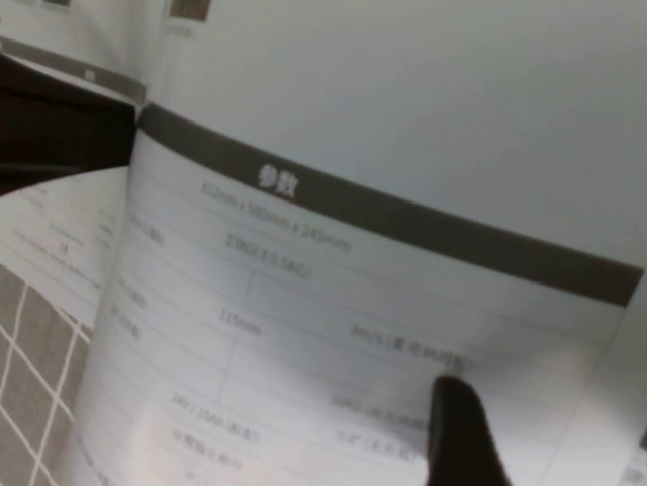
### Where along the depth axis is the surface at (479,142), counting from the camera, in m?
Estimated at 0.113 metres.

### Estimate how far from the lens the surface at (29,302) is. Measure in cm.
Estimated at 31.9 centimetres.

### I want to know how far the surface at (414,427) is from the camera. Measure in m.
Around 0.125 metres.

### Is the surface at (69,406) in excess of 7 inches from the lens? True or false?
true

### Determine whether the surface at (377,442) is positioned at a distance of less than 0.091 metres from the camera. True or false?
false

